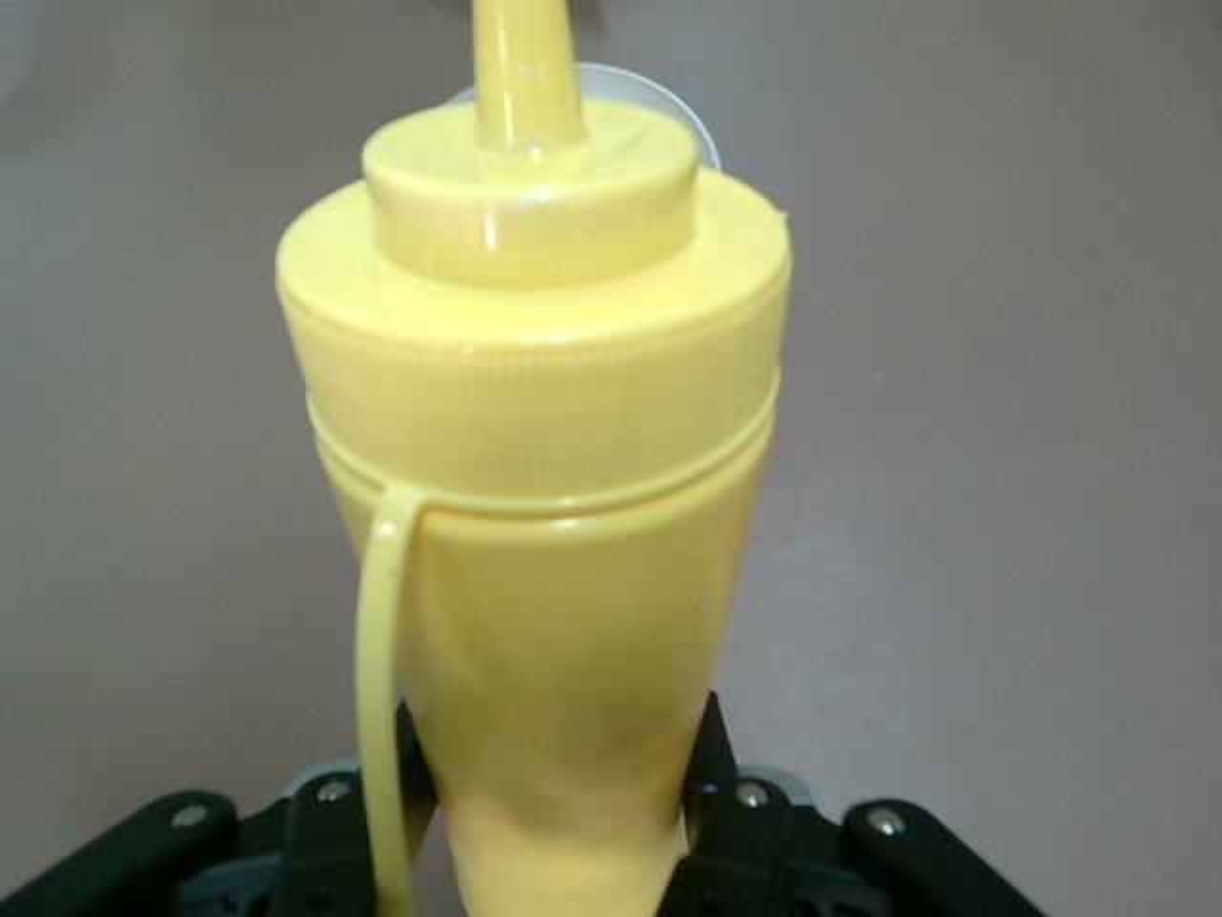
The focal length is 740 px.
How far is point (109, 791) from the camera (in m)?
0.36
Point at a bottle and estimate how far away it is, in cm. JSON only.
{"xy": [537, 314], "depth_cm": 6.7}
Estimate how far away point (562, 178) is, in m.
0.07
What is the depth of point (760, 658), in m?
0.35
